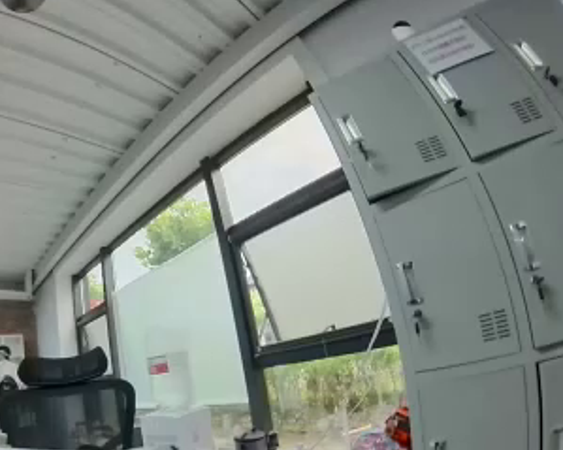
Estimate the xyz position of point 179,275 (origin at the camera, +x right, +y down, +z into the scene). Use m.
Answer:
(-0.825, 0.398, 2.220)

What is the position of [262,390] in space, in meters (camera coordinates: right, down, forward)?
(-0.068, 1.014, 1.586)

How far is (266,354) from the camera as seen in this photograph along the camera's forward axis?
161.0 cm

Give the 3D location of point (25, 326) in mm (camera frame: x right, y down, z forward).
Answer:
(-3656, 1287, 2818)

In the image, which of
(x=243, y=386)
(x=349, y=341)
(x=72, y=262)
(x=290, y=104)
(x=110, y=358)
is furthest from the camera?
(x=72, y=262)

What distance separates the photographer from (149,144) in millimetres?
2040

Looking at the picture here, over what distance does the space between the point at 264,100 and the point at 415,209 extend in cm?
151.2

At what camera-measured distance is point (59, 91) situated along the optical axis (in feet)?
4.949

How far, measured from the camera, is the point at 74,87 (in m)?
1.547

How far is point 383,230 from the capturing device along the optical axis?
31.61 inches

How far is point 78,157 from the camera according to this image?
6.649 feet

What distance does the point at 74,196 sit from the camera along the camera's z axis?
93.62 inches

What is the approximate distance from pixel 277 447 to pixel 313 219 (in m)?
1.357

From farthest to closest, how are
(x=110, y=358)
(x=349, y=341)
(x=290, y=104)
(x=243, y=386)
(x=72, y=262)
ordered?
(x=72, y=262) > (x=110, y=358) > (x=290, y=104) > (x=243, y=386) > (x=349, y=341)

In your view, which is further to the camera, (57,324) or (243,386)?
(57,324)

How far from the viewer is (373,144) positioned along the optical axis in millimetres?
847

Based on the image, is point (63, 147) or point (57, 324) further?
point (57, 324)

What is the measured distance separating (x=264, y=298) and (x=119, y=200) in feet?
5.271

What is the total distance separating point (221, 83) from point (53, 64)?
1.046 meters

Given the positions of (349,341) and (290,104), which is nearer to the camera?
(349,341)

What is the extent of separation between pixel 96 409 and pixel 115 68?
195.8cm

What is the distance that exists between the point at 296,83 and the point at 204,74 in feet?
1.978

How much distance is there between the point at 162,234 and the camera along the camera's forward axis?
2.465 metres
